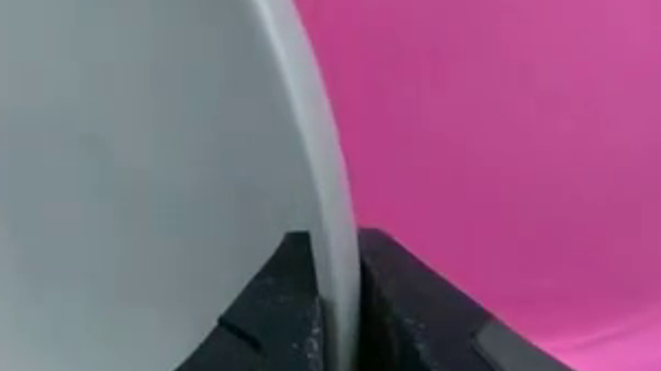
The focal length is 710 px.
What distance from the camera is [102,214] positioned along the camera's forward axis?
14.2 centimetres

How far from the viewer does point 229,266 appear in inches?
4.90

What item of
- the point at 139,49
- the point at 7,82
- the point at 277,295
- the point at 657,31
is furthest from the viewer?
the point at 657,31

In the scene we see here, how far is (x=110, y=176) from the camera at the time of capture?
0.452ft

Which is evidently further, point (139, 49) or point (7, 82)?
point (7, 82)

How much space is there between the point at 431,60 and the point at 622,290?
0.298 feet

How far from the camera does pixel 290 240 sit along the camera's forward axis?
101 millimetres

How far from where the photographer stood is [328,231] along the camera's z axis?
0.086m

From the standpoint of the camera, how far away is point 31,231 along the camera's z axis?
157 mm

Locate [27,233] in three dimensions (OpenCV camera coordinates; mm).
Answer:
(-70, 11, 159)

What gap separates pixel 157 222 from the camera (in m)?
0.134

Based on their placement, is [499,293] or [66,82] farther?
[499,293]

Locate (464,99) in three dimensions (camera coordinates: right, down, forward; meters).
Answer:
(0.043, -0.028, 0.234)

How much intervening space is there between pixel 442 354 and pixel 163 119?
0.240 ft

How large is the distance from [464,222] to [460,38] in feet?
0.196

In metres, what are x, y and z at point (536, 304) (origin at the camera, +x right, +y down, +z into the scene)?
(0.061, 0.035, 0.224)

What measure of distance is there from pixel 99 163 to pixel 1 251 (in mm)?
47

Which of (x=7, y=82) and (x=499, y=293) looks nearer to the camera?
(x=7, y=82)

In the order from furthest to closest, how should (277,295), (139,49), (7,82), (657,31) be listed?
(657,31)
(7,82)
(139,49)
(277,295)

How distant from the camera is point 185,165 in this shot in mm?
124

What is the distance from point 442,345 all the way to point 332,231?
0.021 m

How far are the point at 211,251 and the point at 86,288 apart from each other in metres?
0.042

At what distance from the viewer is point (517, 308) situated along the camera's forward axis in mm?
224
